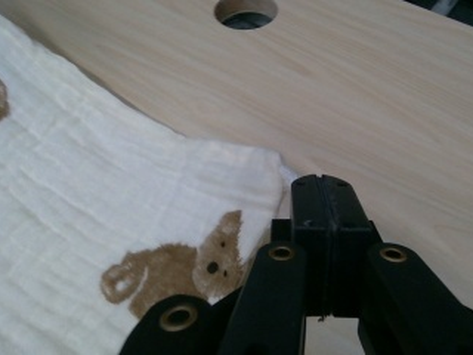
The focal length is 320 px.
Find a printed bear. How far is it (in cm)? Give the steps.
Position in the image: (175, 269)
Opposite edges: (110, 301), (236, 250)
Size in the image = √((236 - 110)² + (301 - 250)²) = 136 px
True size ≈ 6.1 cm
Distance from the camera = focal length · true size / size in the image = 320 · 6.1 / 136 = 14.4 cm
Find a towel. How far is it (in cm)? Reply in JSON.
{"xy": [124, 209], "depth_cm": 16.9}
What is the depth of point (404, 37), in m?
0.238
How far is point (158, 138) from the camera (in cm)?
19.1
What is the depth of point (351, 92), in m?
0.211
